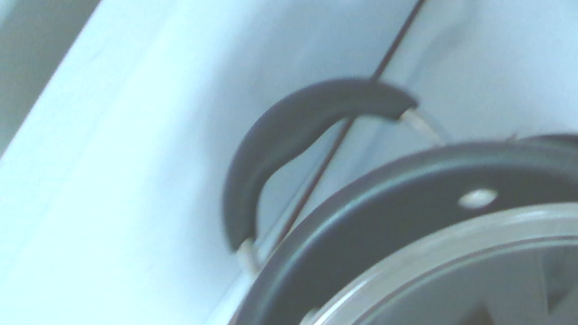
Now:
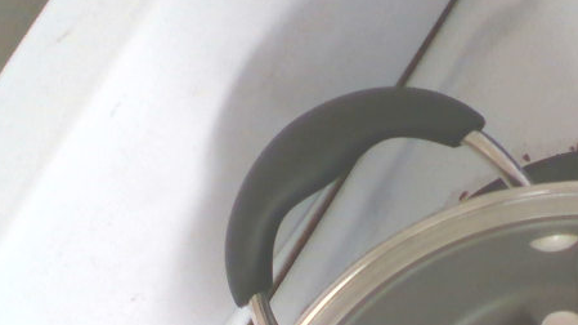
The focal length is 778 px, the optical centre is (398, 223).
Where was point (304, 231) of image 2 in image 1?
[290, 215]
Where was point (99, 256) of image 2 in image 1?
[123, 227]
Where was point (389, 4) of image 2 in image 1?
[352, 24]
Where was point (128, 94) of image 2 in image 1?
[143, 97]
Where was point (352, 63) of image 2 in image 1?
[323, 73]
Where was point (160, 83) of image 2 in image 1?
[168, 88]
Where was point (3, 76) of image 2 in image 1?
[46, 87]
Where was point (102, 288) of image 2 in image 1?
[125, 254]
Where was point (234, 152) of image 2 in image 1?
[228, 145]
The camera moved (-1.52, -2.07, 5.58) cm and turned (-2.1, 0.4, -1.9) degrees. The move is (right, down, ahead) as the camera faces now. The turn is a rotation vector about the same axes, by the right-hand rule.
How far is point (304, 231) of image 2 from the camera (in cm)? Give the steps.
Same point in image 1: (290, 215)
Lens distortion: small
Corrected for the turn = (290, 215) rotated by (2.1, -0.4, 1.9) degrees = (285, 183)
Disparity in y = 183 - 231 = -48 px
Pixels from centre = 183 - 223 = -40 px
Depth = (focal length * move down - pixels from centre * move ahead) / disparity = (778 * (-2.07) - (-40) * 5.58) / (-48) = (-1610.46 - (-223.2)) / (-48) = -1387.26 / (-48) = 28.9 cm
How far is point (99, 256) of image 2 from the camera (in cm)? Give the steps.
Same point in image 1: (123, 227)
Lens distortion: small
Corrected for the turn = (123, 227) rotated by (2.1, -0.4, 1.9) degrees = (117, 189)
Disparity in y = 189 - 256 = -67 px
Pixels from centre = 189 - 223 = -34 px
Depth = (focal length * move down - pixels from centre * move ahead) / disparity = (778 * (-2.07) - (-34) * 5.58) / (-67) = (-1610.46 - (-189.72)) / (-67) = -1420.74 / (-67) = 21.2 cm
